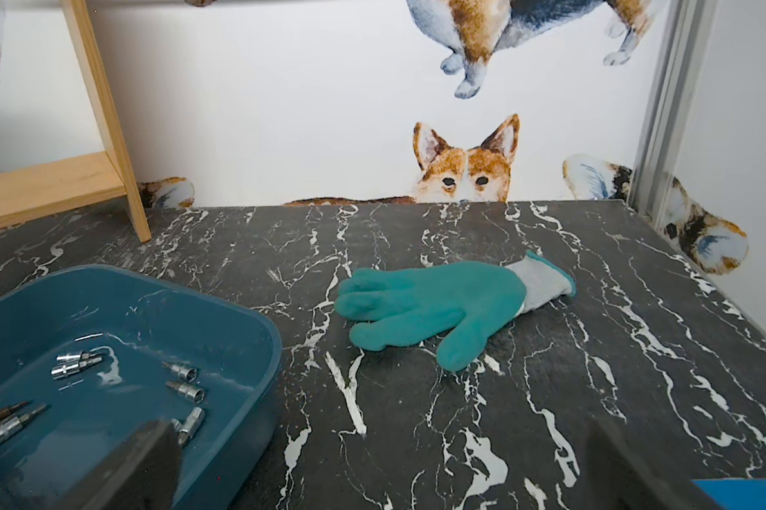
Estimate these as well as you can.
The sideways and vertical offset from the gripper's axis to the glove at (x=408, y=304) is 0.020 meters right and 0.173 meters down.
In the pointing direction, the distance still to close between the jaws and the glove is 0.248 meters.
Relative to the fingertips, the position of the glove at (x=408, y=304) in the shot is higher.
